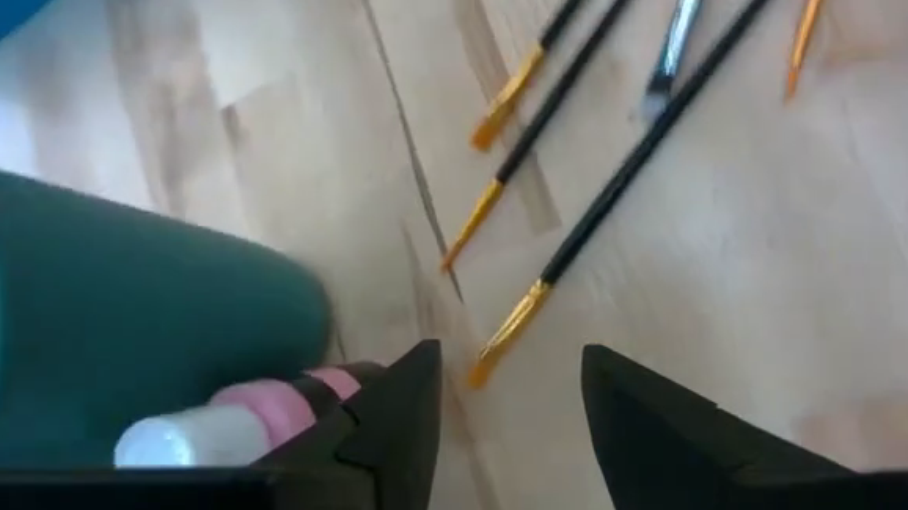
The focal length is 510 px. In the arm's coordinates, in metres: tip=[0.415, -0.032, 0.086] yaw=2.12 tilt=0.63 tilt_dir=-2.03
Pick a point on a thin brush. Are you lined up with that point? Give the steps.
Thin brush: pixel (533, 300)
Going straight down, the gripper lands at: (573, 363)
Error right in the image ≈ -0.013 m
Error up in the image ≈ 0.022 m
Image right, in the arm's axes = (cos(yaw), sin(yaw)) = (cos(2.12), sin(2.12)) = (-0.522, 0.853)
Image up, in the arm's axes = (-sin(yaw), cos(yaw)) = (-0.853, -0.522)
Move = error right * image right + error up * image up = -0.013 * (-0.522, 0.853) + 0.022 * (-0.853, -0.522) = (-0.012, -0.023) m
Goal = tip + move = (0.415, -0.032) + (-0.012, -0.023) = (0.403, -0.055) m
Length of the move = sqrt((-0.012)^2 + (-0.023)^2) = 0.026 m
Lined up (within 0.02 m)? 0.026 >= 0.02, so no
